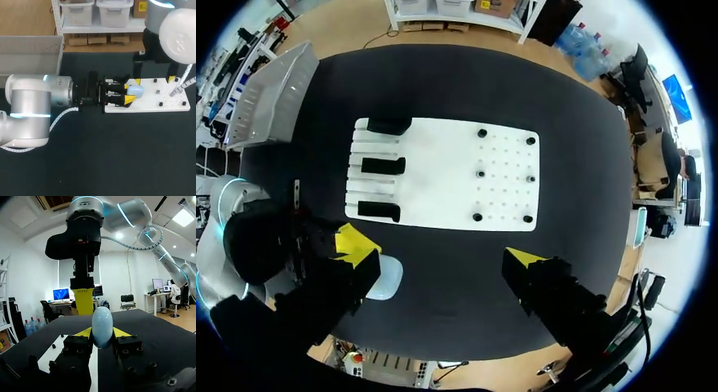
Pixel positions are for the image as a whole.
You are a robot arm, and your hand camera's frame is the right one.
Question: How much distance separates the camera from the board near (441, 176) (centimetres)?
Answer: 23.9

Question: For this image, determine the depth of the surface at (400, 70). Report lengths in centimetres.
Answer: 24.5

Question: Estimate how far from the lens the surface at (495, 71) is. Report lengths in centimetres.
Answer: 24.9

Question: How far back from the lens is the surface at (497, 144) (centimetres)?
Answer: 24.1

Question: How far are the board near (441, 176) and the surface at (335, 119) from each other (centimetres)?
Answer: 21.9

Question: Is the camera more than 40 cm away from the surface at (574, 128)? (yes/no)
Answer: no

